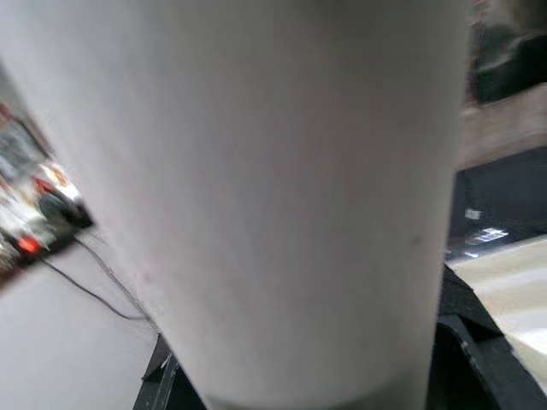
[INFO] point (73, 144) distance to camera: 1.9 inches.
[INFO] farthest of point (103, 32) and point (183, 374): Point (183, 374).
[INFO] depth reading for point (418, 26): 1.6 inches.
